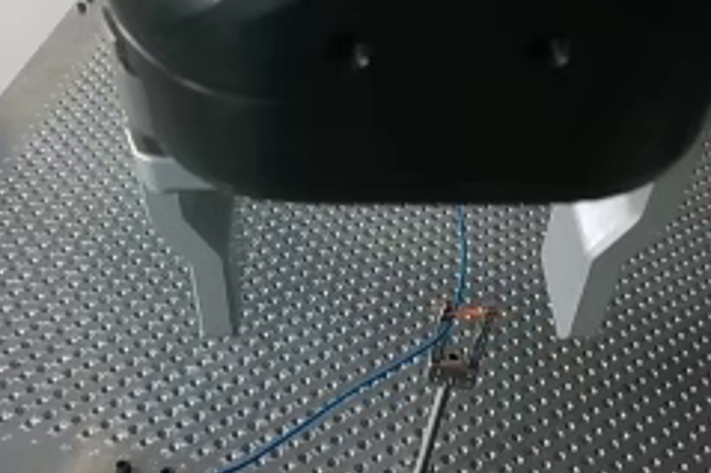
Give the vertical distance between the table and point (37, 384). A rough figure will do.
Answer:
0 in
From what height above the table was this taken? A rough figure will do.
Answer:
20 in
